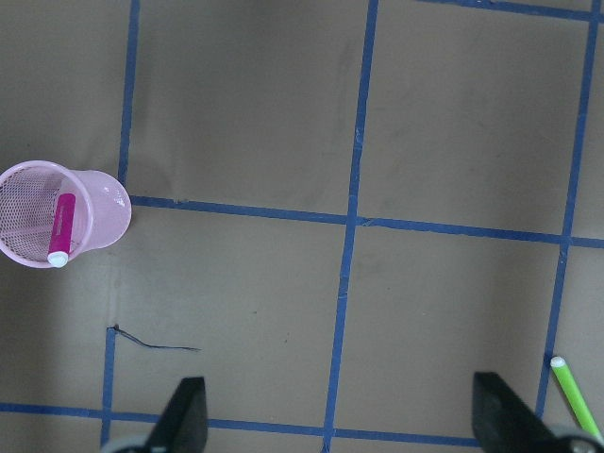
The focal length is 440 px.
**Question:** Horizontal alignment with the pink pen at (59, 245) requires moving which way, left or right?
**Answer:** Should be left.

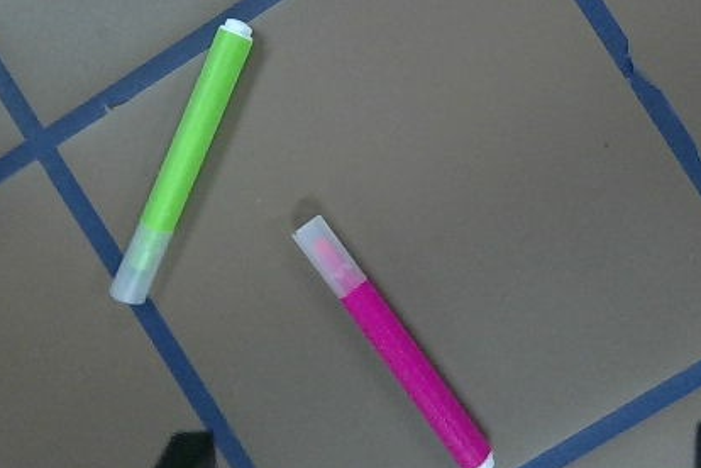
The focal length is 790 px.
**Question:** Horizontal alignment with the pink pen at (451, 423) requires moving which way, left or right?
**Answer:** Should be right.

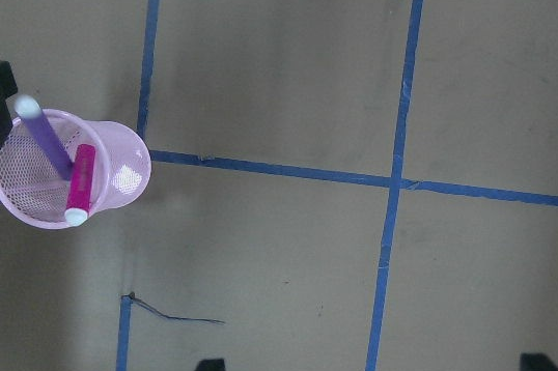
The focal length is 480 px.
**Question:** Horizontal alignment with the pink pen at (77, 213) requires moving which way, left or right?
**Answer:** Should be left.

